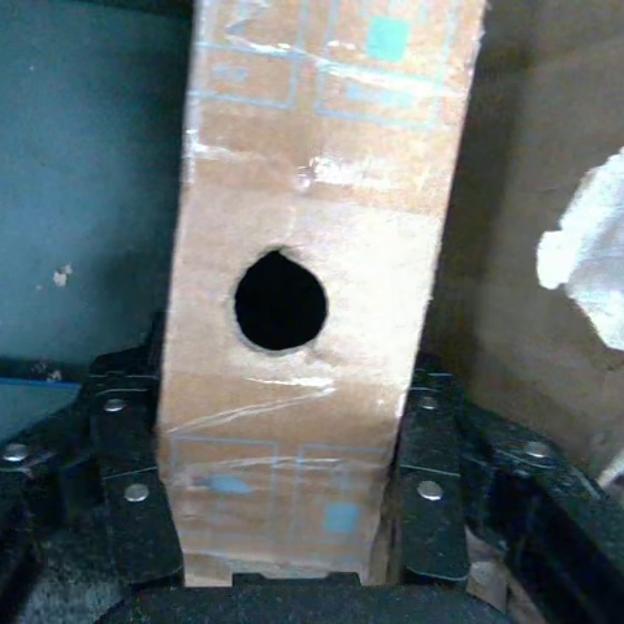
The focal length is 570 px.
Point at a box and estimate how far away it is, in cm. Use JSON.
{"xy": [329, 81], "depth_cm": 9.9}
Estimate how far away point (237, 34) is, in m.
0.097
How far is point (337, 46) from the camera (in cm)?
9.7
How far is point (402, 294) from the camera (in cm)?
10.8
